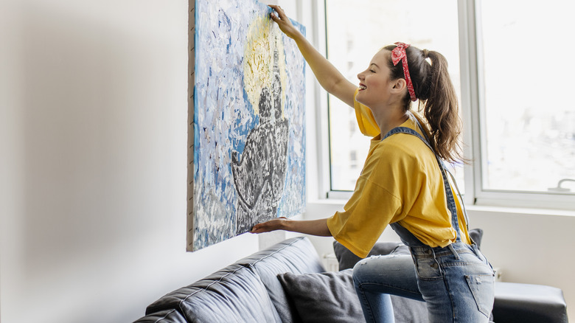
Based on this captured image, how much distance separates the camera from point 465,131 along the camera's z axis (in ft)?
9.24

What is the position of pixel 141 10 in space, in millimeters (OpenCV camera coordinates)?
(-513, -528, 1657)

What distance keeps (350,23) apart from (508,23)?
101cm

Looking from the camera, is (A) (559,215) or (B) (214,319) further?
(A) (559,215)

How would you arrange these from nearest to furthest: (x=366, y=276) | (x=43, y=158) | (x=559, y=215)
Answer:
(x=43, y=158) → (x=366, y=276) → (x=559, y=215)

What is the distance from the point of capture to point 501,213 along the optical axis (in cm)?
258

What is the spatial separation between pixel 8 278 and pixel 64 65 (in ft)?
1.97

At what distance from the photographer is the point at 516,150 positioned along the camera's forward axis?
2752 millimetres

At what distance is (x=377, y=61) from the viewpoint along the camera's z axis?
1.55 meters

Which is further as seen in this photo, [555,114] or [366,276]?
[555,114]

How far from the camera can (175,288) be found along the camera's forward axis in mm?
1851

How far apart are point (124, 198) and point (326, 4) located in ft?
7.54

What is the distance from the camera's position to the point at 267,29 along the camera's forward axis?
187 cm

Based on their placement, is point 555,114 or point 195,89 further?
point 555,114

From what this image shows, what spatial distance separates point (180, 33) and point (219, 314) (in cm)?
108

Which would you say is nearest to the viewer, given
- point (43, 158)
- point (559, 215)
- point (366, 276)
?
point (43, 158)

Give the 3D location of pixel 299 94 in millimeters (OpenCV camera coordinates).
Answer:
(56, -312, 2191)

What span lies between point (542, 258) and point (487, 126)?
0.80 m

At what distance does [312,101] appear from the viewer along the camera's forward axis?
3303mm

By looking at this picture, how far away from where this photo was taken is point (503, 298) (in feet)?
6.99

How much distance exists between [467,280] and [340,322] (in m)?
0.62

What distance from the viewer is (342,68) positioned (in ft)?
10.8

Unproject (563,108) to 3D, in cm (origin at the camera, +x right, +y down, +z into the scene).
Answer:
(153, -30, 262)
